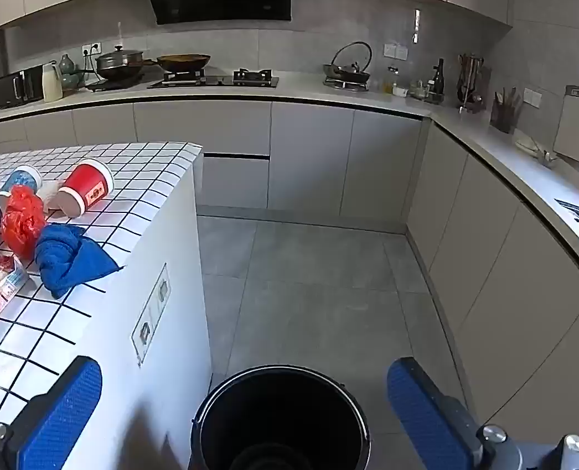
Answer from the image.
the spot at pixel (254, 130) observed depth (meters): 1.7
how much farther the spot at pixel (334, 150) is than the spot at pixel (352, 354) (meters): 0.5
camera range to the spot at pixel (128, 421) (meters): 0.4
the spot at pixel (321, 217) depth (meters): 2.0
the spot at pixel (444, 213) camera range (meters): 1.5
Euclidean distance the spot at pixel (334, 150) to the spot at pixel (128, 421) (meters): 1.6
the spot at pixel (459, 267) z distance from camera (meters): 1.3
